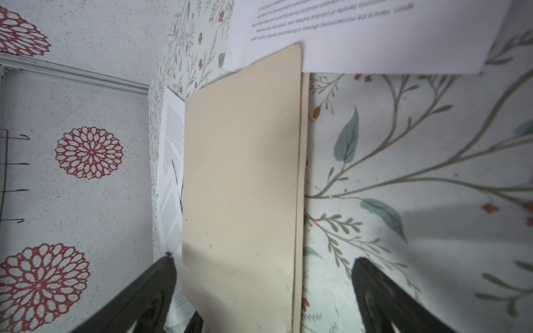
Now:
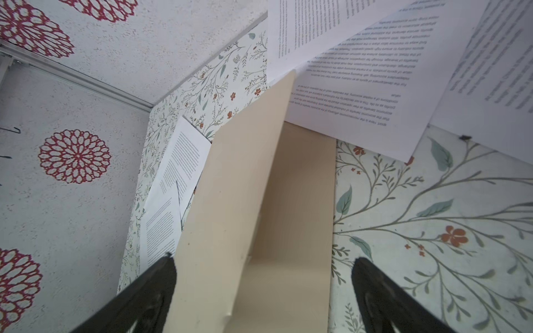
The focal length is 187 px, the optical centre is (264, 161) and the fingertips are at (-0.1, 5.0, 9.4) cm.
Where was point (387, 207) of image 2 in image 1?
[435, 131]
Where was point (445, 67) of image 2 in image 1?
out of view
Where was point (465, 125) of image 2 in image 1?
out of view
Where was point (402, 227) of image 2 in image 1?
[471, 167]
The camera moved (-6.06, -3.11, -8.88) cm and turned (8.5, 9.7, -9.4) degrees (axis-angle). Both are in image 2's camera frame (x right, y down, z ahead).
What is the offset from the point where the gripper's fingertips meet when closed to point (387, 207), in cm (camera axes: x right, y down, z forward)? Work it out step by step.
In image 1: (435, 131)
Lens distortion: small, but non-square pixels can throw off triangulation
Estimated depth: about 18.8 cm
Right of the camera: about 12.4 cm
Down from the camera: about 4.4 cm
Offset = (right, down, depth) - fingertips = (12.4, 4.4, 18.8) - (-0.1, 5.0, 9.4) = (12.5, -0.6, 9.4) cm
Between the fingers? no
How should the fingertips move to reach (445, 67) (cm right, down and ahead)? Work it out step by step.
In image 1: out of view, so can't triangulate
Estimated depth: about 18.2 cm
Right of the camera: about 17.7 cm
Down from the camera: about -8.6 cm
Offset = (right, down, depth) - fingertips = (17.7, -8.6, 18.2) - (-0.1, 5.0, 9.4) = (17.8, -13.6, 8.8) cm
Between the fingers? no
